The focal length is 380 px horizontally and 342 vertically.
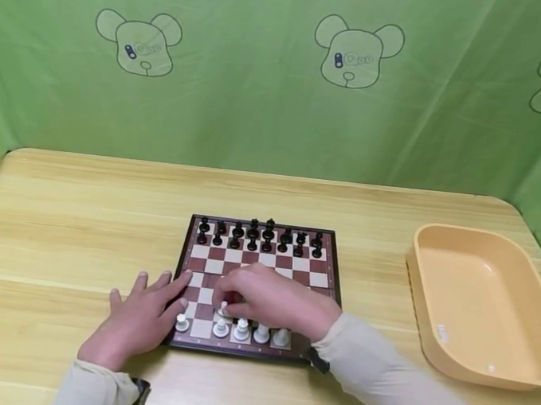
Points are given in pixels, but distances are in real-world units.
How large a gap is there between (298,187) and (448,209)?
282 millimetres

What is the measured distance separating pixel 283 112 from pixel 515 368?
0.508 meters

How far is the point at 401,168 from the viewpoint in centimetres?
75.2

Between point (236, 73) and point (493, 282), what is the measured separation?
1.742ft

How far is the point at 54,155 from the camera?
715mm

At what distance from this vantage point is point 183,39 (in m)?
0.543

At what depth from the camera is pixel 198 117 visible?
0.664m

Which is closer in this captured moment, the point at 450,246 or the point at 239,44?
the point at 239,44

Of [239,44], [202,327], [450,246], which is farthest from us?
[450,246]

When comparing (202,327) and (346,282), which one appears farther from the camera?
(346,282)

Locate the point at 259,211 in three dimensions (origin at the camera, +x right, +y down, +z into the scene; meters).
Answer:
(-0.021, 0.018, 0.702)

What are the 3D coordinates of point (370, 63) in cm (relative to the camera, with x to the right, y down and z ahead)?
(14.6, -22.8, 57.3)

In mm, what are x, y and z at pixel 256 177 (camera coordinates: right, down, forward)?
(-30, -57, 760)

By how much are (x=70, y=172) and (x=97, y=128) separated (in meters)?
0.105

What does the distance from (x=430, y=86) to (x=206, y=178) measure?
1.362ft

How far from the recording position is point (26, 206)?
63.3 centimetres

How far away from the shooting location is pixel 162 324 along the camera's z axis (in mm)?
457

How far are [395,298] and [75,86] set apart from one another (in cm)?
63.7

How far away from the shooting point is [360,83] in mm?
604

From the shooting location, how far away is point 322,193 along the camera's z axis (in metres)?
0.760

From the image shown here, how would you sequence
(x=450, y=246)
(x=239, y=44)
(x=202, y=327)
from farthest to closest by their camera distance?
(x=450, y=246), (x=239, y=44), (x=202, y=327)

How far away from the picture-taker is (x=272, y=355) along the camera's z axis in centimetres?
50.3

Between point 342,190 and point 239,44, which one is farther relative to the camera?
point 342,190
